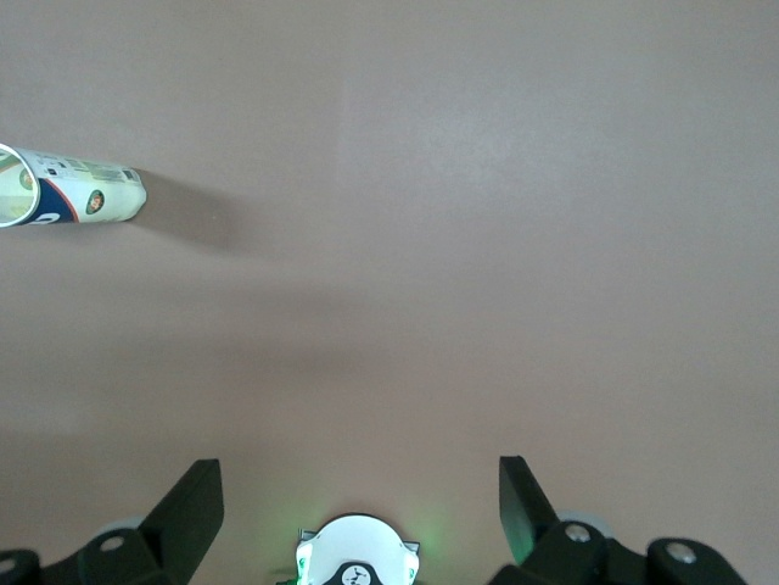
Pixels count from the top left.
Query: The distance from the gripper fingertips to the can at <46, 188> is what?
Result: 44.8 centimeters
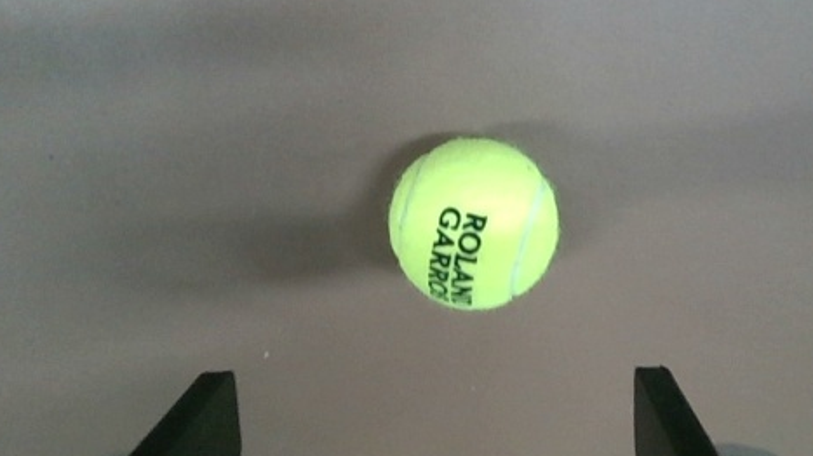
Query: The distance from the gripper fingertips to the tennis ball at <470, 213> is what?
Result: 8.9 centimeters
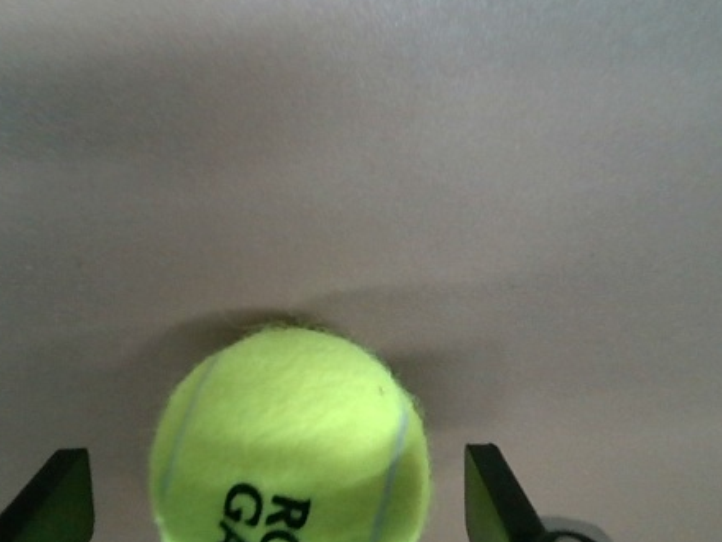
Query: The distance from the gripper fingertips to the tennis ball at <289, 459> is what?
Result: 3.4 centimeters
